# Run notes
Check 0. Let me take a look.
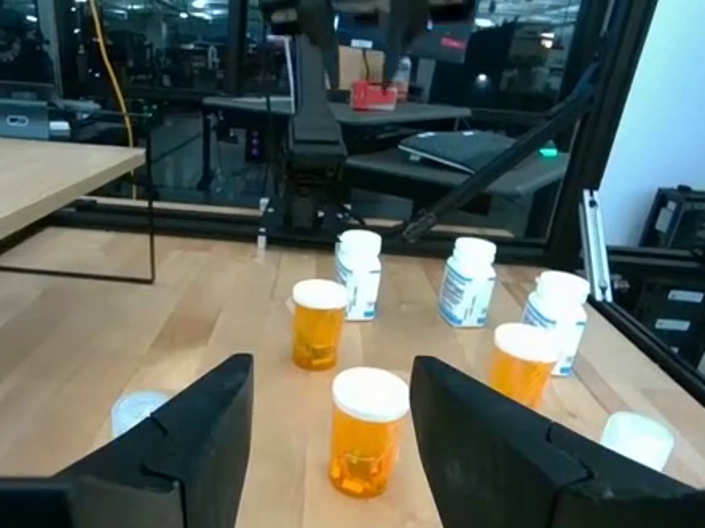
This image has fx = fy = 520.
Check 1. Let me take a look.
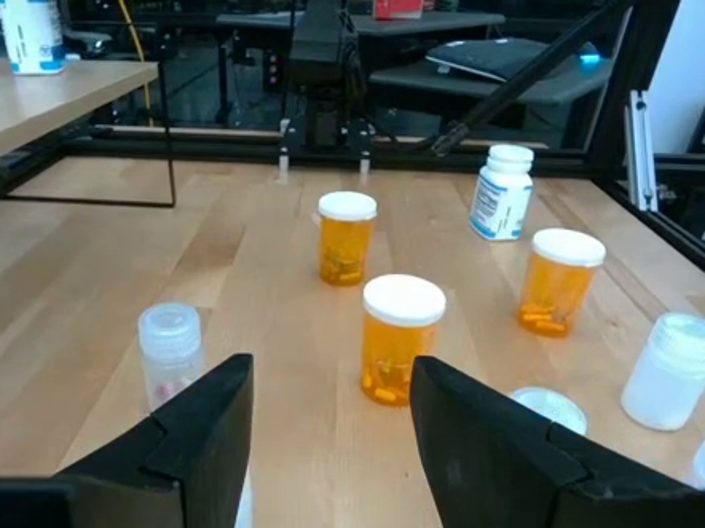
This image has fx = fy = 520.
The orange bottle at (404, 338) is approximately 4.0 centimetres in width.
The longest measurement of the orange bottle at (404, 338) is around 7.6 centimetres.
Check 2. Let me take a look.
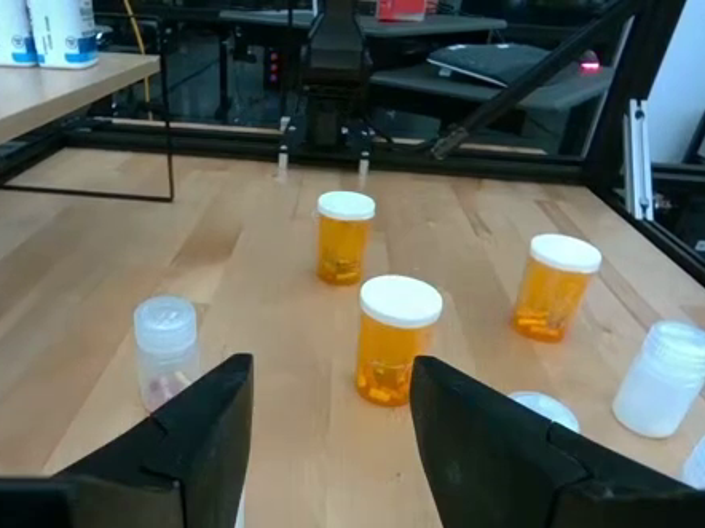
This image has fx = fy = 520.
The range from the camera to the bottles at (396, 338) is 28.2 centimetres.
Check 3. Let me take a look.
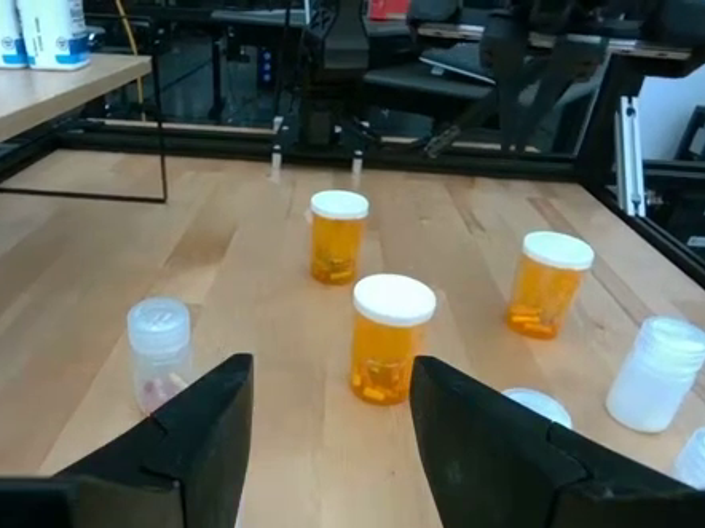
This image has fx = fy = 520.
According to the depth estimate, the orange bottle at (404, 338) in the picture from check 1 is 28.2 centimetres from the camera.
